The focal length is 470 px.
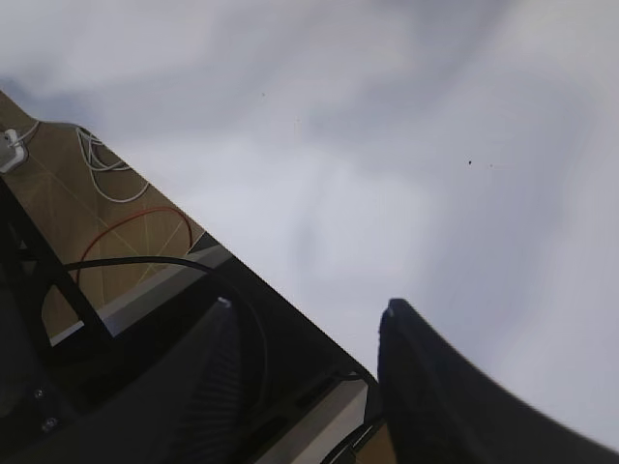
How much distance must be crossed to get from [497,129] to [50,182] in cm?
140.8

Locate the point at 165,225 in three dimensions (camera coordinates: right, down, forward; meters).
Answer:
(-0.391, 0.032, 1.282)

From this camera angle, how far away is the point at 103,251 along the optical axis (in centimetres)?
134.1

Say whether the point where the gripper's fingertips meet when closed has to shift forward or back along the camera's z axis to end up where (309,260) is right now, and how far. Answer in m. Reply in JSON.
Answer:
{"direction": "forward", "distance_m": 0.231}

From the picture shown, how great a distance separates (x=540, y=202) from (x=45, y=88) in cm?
42.0

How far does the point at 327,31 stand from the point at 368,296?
0.20 m

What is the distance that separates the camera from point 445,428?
71mm

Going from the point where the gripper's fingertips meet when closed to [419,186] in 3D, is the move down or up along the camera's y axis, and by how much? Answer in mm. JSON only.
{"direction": "up", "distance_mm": 45}

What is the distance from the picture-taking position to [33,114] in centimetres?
43.4

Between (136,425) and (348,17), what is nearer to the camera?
(136,425)

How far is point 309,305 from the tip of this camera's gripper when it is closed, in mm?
233

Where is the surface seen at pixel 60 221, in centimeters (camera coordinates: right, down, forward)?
(-72.9, 2.4, 139.2)

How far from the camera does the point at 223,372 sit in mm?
99

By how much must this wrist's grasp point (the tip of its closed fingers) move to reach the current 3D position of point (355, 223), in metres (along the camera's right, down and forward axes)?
(0.033, -0.018, 0.223)

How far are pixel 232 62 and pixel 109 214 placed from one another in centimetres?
109.2

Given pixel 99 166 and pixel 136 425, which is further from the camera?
pixel 99 166

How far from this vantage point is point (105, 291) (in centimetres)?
133.6

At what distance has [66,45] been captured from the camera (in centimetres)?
42.7

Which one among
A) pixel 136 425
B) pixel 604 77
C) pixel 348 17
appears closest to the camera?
pixel 136 425

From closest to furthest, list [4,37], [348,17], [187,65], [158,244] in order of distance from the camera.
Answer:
[348,17] → [187,65] → [4,37] → [158,244]

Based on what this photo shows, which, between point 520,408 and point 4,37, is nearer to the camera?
point 520,408

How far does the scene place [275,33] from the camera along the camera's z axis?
370mm

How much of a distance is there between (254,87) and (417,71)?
4.89 inches

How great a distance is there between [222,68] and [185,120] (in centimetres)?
5.2

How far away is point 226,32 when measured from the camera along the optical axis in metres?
0.38

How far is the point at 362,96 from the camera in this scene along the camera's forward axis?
34.8 cm

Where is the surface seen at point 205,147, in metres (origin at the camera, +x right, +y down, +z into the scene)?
(-0.085, -0.053, 0.381)
